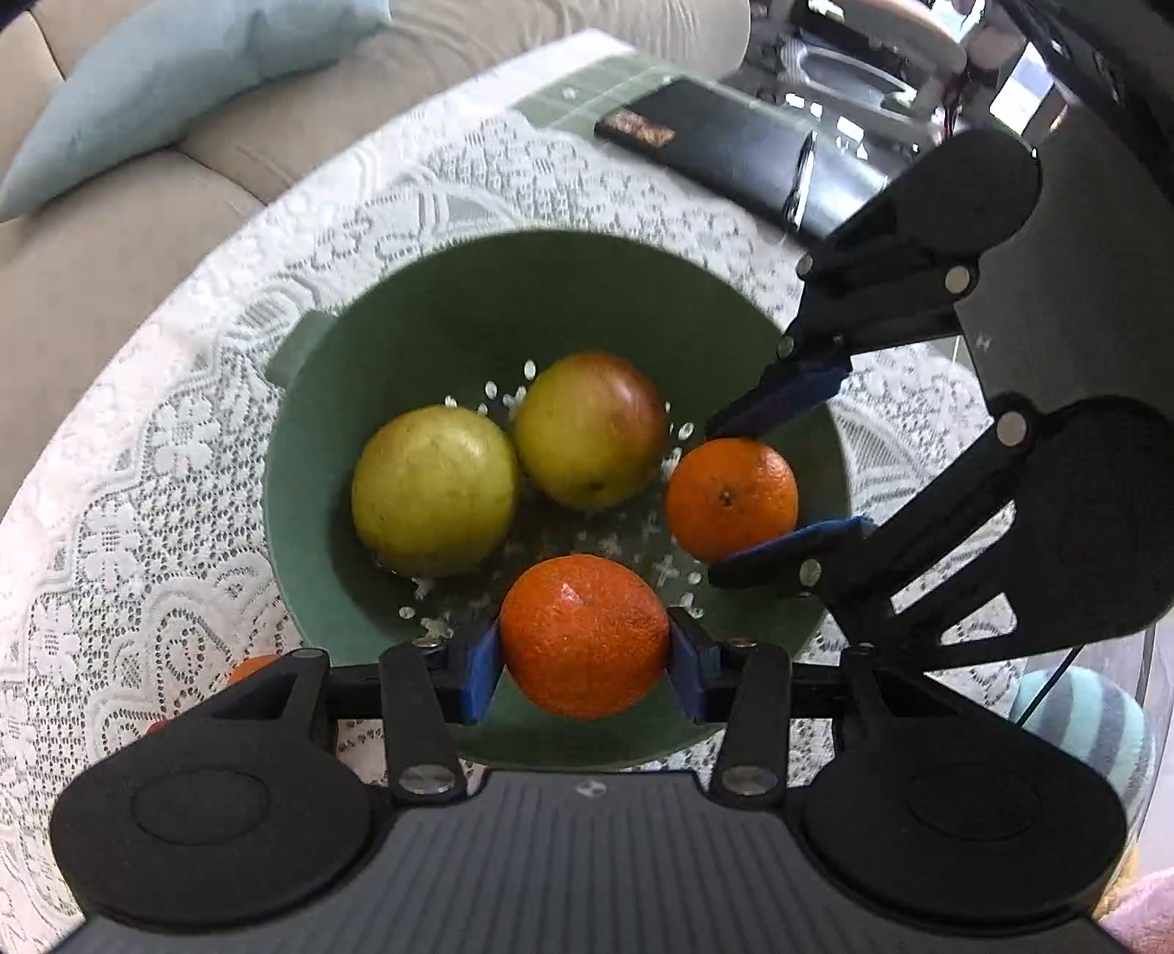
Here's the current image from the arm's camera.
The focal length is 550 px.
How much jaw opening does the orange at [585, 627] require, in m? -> about 0.043 meters
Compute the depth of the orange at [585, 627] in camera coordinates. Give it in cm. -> about 13.2 centimeters
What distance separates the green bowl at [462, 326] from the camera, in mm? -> about 218 millimeters
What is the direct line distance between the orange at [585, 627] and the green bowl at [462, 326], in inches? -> about 5.6 inches
